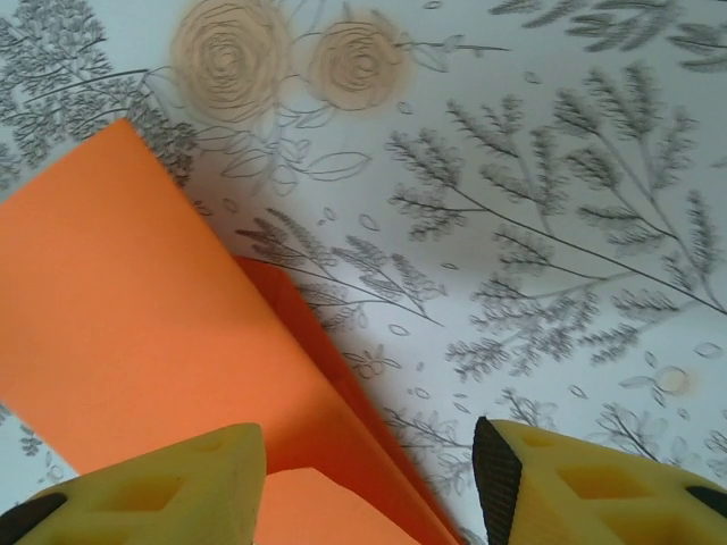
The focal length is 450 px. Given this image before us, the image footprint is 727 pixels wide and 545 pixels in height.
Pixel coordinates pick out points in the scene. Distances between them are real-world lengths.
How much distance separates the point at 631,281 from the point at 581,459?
0.083 m

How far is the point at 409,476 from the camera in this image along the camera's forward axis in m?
0.158

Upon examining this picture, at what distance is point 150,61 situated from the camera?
14.6cm

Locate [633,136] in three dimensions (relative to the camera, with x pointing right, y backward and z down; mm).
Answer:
(77, -127, -39)

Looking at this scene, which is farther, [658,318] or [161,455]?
[658,318]

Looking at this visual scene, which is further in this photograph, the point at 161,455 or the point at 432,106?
the point at 432,106

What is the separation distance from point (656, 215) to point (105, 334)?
0.166 metres

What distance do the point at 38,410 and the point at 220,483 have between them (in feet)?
0.362

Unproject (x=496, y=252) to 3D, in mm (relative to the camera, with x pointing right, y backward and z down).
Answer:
(41, -139, -6)

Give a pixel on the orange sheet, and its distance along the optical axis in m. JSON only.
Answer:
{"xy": [125, 307], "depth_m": 0.127}

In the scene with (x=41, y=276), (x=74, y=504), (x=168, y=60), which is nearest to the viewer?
(x=74, y=504)

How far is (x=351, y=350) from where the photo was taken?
15.3 centimetres

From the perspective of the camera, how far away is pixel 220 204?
15.1 centimetres

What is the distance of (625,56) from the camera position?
12.4cm

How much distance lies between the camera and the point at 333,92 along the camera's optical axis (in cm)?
13.8

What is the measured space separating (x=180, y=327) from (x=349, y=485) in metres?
0.074

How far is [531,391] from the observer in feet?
0.477

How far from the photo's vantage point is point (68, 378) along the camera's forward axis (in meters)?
0.135
